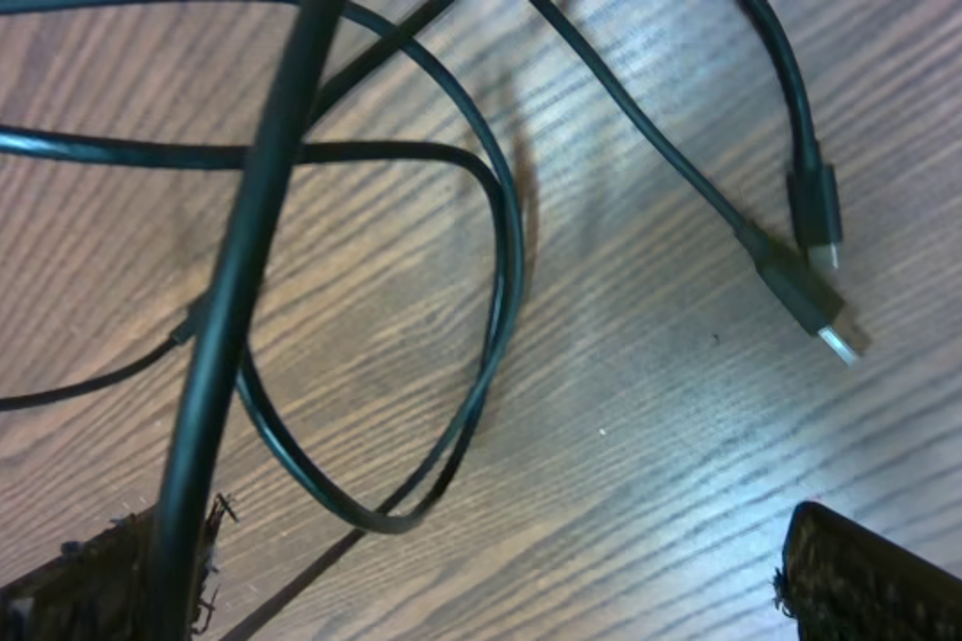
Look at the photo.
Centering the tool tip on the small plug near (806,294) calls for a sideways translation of 8.8 centimetres to the right.
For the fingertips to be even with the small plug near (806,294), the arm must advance 8.5 centimetres.
